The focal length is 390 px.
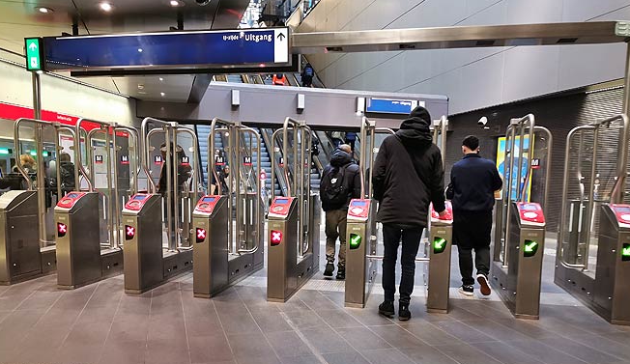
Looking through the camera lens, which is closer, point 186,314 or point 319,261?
point 186,314

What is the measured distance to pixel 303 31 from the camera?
19.0 meters

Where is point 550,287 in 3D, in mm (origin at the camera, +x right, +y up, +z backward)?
(2586, -1159, -4345)

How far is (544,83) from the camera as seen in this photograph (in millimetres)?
7128

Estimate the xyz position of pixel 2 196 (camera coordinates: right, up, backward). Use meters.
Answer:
(-3.34, -0.16, -4.17)

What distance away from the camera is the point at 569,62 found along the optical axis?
6.62 metres

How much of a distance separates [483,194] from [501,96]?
17.2 ft

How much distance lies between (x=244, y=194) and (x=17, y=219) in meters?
2.43

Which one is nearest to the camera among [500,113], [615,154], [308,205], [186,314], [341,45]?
[186,314]

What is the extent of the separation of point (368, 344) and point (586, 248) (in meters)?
2.83

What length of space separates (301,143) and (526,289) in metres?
2.53

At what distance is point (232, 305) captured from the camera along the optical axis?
3520mm

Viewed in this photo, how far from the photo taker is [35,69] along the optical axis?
14.6ft

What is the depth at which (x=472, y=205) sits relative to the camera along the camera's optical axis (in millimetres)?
3793

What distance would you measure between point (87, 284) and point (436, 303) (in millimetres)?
3520

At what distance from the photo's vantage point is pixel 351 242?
3501 millimetres

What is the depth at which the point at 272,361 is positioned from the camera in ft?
8.07

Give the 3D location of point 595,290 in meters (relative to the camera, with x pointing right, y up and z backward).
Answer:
(2.51, -0.97, -3.54)

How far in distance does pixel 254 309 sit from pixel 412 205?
64.1 inches

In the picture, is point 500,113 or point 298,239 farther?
point 500,113

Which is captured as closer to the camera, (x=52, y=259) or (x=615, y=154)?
(x=52, y=259)

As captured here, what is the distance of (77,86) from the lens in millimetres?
7190

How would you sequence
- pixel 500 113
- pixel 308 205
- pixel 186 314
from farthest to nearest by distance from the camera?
pixel 500 113 > pixel 308 205 > pixel 186 314
